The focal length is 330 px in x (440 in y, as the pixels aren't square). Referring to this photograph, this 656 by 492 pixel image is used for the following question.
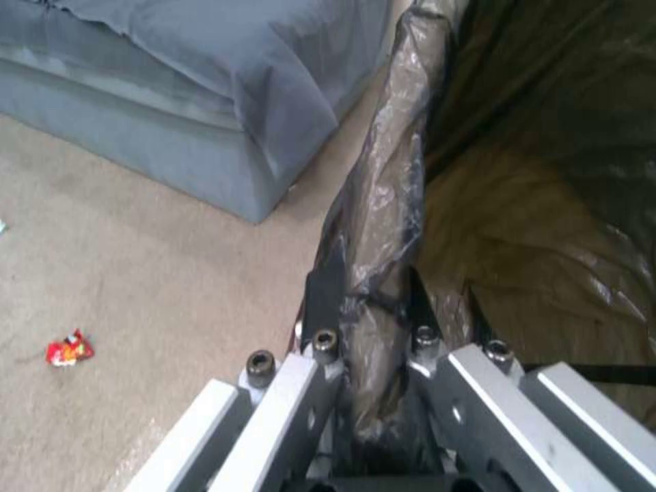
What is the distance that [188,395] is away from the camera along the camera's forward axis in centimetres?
46.3

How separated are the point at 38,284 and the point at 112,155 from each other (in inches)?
13.24

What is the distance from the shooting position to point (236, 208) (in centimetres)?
71.6

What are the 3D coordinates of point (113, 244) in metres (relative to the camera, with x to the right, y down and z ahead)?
(-0.414, -0.007, 0.642)

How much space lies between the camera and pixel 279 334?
0.555m

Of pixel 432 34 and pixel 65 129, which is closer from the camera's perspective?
pixel 432 34

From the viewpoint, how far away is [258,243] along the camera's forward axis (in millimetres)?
682

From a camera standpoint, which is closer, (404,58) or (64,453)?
(404,58)

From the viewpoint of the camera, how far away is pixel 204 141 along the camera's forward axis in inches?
25.46

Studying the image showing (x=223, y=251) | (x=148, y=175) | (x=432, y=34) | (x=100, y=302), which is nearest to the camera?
(x=432, y=34)

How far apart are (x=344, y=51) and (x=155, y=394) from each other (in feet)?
2.020

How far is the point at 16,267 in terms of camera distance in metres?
0.610

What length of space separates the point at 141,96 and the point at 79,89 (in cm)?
25.0

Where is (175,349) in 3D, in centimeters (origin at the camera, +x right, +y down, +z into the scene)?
(-23.1, 11.3, 50.7)

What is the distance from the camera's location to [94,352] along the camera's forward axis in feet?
1.652

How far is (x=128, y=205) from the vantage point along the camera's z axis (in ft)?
2.353

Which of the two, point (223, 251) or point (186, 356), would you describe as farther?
point (223, 251)

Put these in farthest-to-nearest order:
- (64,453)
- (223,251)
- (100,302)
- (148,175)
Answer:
(148,175)
(223,251)
(100,302)
(64,453)

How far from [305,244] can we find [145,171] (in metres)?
0.434

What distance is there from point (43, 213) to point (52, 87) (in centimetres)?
26.0

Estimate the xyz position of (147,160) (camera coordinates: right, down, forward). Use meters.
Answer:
(-0.420, -0.155, 0.776)

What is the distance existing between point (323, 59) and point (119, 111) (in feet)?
1.469

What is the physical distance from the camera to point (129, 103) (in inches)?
27.25
